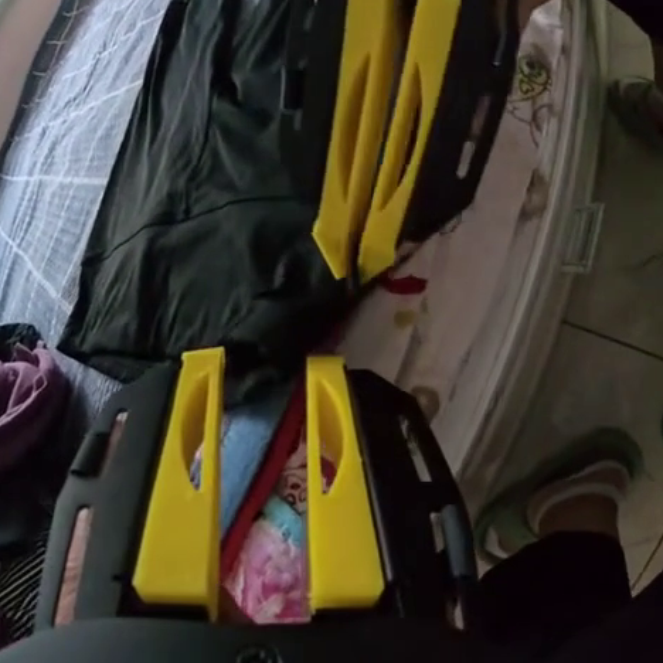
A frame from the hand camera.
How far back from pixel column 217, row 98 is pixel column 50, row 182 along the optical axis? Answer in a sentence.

Pixel column 50, row 182 is farther by 36.6cm.

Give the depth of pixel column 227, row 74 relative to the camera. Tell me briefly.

33.1cm, roughly.

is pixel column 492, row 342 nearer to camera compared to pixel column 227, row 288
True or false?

True

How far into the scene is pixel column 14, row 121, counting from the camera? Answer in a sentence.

It's about 130.2cm away.

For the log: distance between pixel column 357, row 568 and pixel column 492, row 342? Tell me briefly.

About 17.7cm, straight-line.

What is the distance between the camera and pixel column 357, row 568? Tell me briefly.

Roughly 6.4cm.

